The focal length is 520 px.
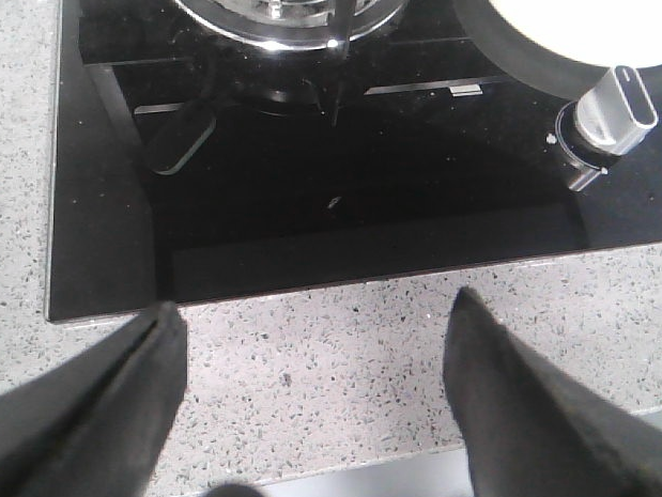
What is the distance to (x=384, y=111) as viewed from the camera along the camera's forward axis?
315 mm

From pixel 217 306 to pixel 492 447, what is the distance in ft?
0.62

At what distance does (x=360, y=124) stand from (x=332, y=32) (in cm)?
6.5

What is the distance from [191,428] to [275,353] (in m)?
0.05

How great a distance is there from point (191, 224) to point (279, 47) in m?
0.13

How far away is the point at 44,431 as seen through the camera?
0.219 feet

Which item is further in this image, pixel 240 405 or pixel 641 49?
pixel 641 49

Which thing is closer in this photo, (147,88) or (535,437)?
(535,437)

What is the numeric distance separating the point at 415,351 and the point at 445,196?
9.0cm

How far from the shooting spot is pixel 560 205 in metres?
0.30

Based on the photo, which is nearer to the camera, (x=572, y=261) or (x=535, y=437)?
(x=535, y=437)

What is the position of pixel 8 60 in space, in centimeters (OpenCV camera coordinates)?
(-19.4, -11.3, 31.2)

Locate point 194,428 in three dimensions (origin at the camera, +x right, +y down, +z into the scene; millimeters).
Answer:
(-62, 81, 244)

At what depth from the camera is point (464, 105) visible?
322mm

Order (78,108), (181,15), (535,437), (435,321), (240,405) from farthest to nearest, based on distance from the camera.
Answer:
(181,15), (78,108), (435,321), (240,405), (535,437)

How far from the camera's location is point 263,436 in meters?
0.24

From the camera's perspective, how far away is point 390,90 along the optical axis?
1.056 ft

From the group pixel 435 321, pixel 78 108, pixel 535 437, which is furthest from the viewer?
pixel 78 108

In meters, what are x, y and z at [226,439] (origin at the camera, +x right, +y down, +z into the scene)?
(-0.047, 0.087, 0.243)

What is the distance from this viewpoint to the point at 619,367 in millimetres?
273

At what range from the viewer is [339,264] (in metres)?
0.28

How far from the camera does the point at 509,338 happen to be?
9.6cm

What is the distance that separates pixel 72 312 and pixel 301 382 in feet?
0.38
